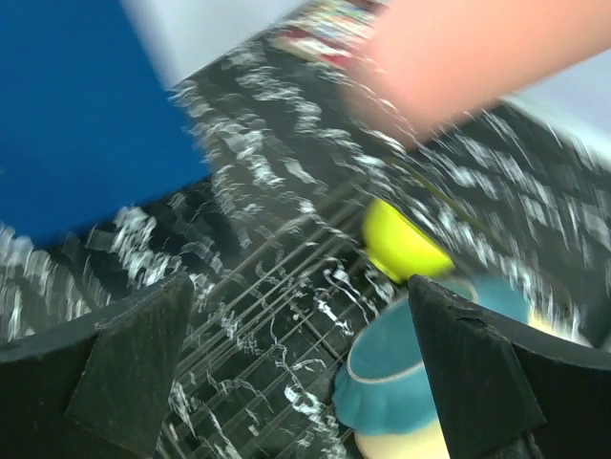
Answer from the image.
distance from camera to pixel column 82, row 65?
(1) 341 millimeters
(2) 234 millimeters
1
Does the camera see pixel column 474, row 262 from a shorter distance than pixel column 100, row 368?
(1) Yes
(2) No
2
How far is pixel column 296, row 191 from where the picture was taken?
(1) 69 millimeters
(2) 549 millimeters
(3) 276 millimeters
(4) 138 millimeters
2
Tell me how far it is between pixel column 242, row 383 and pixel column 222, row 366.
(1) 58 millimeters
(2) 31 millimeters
2
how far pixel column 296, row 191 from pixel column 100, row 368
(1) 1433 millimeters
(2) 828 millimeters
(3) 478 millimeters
3
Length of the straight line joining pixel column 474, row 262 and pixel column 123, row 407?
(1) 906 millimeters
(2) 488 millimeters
2
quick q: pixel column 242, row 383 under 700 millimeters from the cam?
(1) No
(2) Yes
2
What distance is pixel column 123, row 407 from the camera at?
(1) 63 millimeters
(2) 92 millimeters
2
